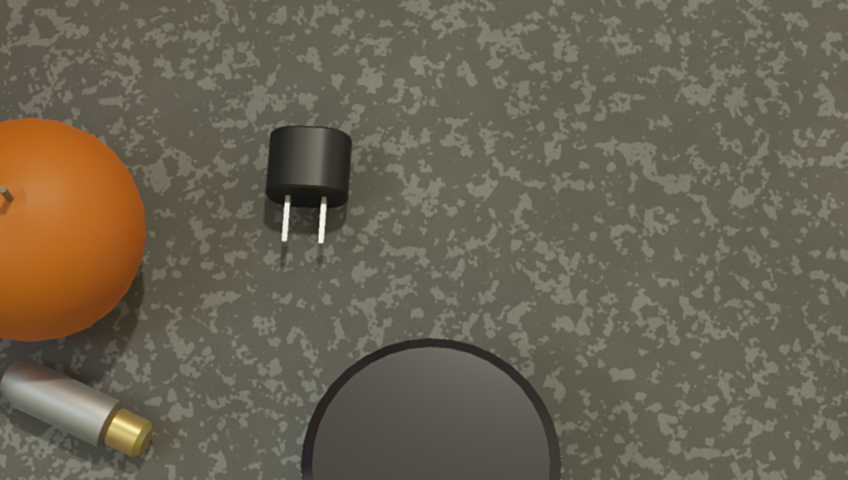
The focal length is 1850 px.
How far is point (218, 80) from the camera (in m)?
0.67
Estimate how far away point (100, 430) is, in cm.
62.1
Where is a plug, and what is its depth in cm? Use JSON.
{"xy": [75, 408], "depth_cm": 62.2}
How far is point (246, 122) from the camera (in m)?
0.67
